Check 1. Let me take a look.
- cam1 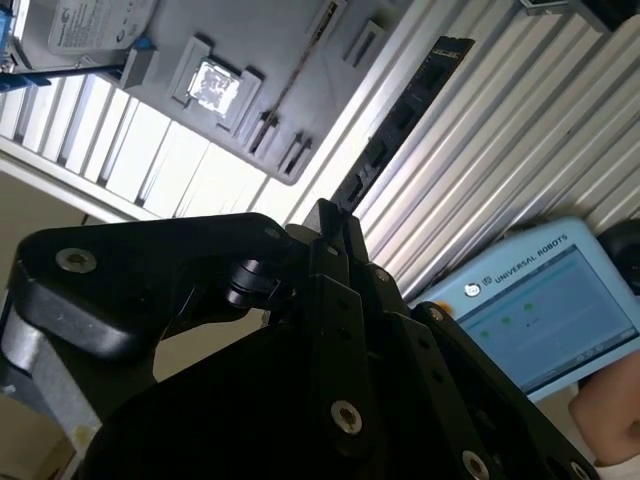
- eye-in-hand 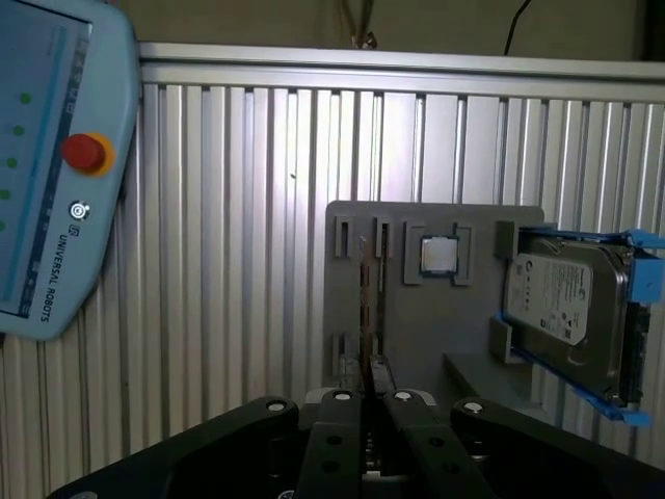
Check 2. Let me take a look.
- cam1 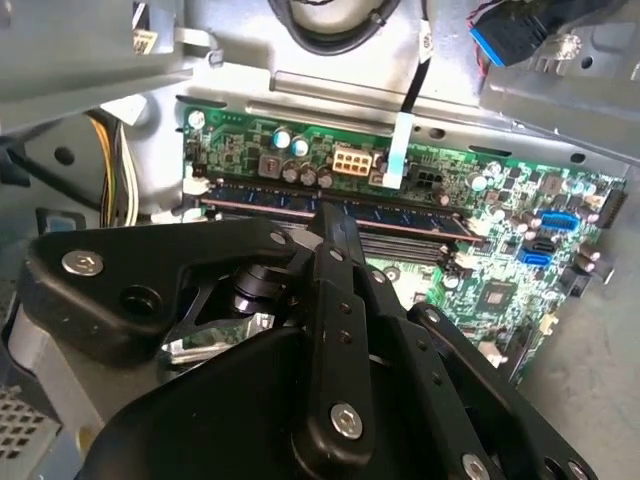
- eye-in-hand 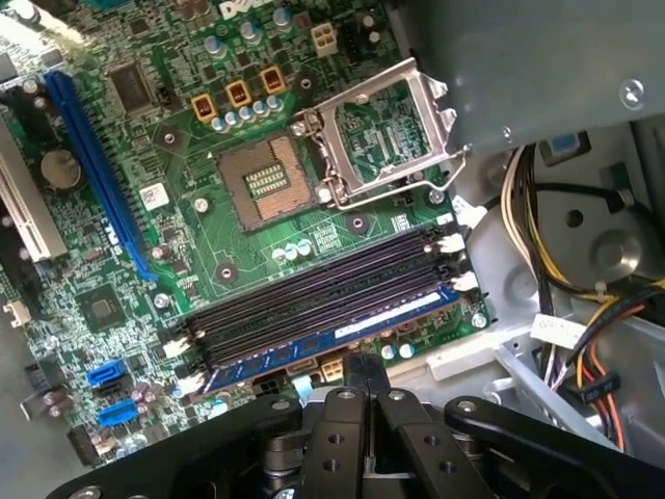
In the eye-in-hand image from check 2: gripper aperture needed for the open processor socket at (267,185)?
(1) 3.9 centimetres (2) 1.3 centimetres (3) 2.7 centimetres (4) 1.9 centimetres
1
